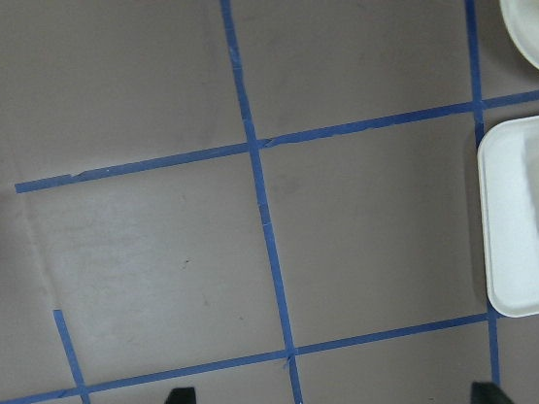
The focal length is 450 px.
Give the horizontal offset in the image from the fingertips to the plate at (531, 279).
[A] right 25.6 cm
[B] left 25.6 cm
A
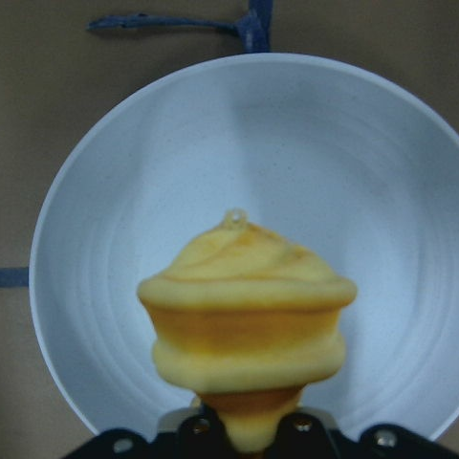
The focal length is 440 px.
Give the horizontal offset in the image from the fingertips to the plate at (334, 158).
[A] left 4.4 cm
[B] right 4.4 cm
B
